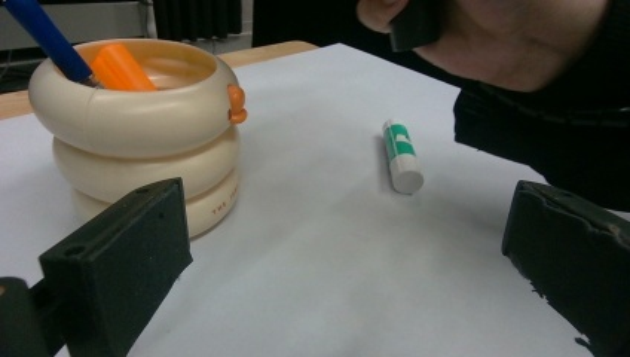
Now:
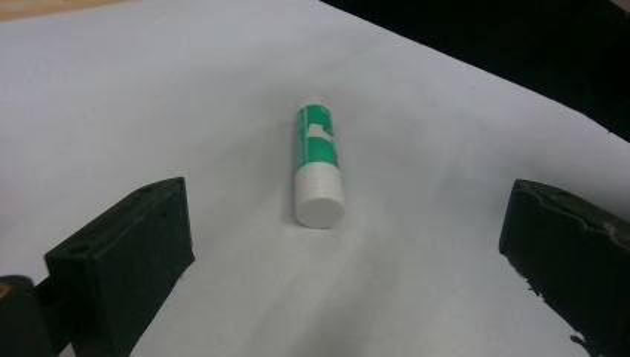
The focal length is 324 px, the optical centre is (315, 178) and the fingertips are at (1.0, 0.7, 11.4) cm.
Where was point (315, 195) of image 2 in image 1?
[405, 170]
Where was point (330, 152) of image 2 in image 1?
[411, 149]
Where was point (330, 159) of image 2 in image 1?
[411, 152]
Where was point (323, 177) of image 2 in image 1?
[408, 161]
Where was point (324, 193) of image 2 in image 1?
[410, 169]
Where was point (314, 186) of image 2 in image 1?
[403, 166]
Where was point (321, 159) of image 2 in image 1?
[406, 152]
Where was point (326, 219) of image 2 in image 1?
[411, 186]
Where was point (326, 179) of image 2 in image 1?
[410, 162]
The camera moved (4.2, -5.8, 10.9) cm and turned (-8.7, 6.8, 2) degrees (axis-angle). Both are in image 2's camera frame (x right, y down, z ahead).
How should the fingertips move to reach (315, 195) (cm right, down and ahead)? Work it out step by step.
Same point in image 1: (405, 170)
Lens distortion: small
Corrected for the turn = (405, 170) rotated by (8.7, -6.8, -2) degrees = (365, 119)
Disparity in y = 119 - 195 = -76 px
Pixels from centre = 119 - 178 = -59 px
Depth = (focal length * move down - pixels from centre * move ahead) / disparity = (324 * (-5.8) - (-59) * 10.9) / (-76) = (-1879.2 - (-643.1)) / (-76) = -1236.1 / (-76) = 16.3 cm
Right of the camera = (x - centre x) * depth / focal length = (315 - 315) * 16.3 / 324 = 0.0 cm
Down from the camera = (y - centre y) * depth / focal length = (195 - 178) * 16.3 / 324 = 0.9 cm
From the fingertips = (right, down, depth) - fingertips = (0.0, 0.9, 16.3) - (1.0, 0.7, 11.4) = (-1.0, 0.2, 4.9) cm
Between the fingers? no
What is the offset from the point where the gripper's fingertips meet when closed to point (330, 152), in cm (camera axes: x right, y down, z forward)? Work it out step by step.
Same point in image 1: (411, 149)
Lens distortion: small
Corrected for the turn = (411, 149) rotated by (8.7, -6.8, -2) degrees = (370, 97)
Disparity in y = 97 - 152 = -55 px
Pixels from centre = 97 - 178 = -81 px
Depth = (focal length * move down - pixels from centre * move ahead) / disparity = (324 * (-5.8) - (-81) * 10.9) / (-55) = (-1879.2 - (-882.9)) / (-55) = -996.3 / (-55) = 18.1 cm
Right of the camera = (x - centre x) * depth / focal length = (330 - 315) * 18.1 / 324 = 0.8 cm
Down from the camera = (y - centre y) * depth / focal length = (152 - 178) * 18.1 / 324 = -1.5 cm
From the fingertips = (right, down, depth) - fingertips = (0.8, -1.5, 18.1) - (1.0, 0.7, 11.4) = (-0.2, -2.2, 6.7) cm
Between the fingers? no
